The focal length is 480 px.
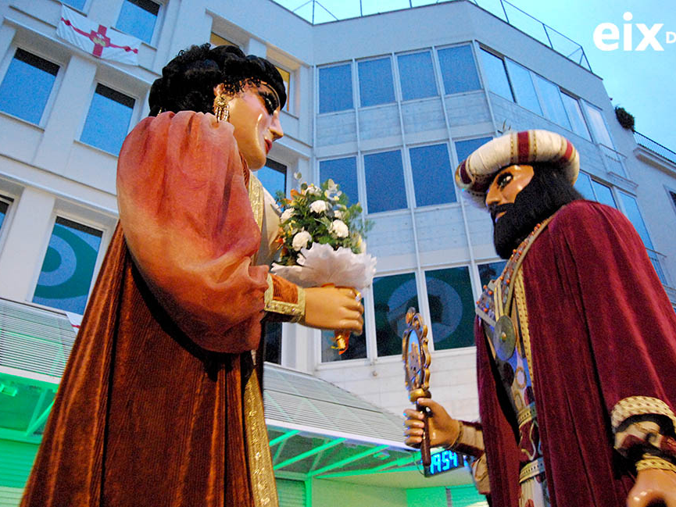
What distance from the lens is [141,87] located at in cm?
1027

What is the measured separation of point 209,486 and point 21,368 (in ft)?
14.6

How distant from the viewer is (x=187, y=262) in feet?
3.75

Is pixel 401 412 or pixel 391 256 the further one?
pixel 391 256

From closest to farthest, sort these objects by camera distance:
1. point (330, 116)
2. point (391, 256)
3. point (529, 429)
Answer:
point (529, 429) < point (391, 256) < point (330, 116)

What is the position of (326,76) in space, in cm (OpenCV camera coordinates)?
(-33, -494, 1355)

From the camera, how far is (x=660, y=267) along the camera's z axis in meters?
12.9

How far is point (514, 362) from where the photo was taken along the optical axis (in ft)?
7.25

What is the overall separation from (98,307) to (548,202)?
2038mm

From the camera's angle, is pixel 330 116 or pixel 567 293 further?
pixel 330 116

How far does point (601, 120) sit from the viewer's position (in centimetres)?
1512

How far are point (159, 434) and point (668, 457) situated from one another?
1403 millimetres

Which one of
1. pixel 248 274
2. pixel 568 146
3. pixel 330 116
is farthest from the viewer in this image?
pixel 330 116

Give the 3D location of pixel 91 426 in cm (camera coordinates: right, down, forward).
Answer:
(-56, 39, 110)

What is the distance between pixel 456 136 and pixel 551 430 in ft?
36.5

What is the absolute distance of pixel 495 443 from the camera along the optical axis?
2.30 meters

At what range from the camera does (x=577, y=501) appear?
156cm

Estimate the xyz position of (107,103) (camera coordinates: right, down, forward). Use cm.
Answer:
(-472, -307, 998)

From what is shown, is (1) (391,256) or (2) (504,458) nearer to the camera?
(2) (504,458)

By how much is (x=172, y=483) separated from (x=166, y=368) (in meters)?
0.28

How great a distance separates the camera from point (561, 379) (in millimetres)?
1748

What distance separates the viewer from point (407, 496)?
1109cm

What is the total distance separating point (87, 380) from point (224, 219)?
1.65ft
